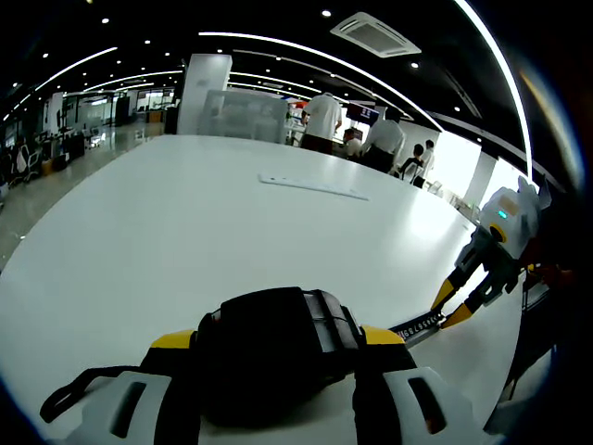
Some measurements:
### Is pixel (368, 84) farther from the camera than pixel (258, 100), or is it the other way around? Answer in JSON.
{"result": "pixel (368, 84)"}

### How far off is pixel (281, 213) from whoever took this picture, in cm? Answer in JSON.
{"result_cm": 30.2}

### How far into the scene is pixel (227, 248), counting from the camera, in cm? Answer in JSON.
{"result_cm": 21.4}

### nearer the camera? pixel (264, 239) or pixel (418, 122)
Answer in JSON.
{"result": "pixel (264, 239)"}

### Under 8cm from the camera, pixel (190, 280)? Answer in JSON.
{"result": false}

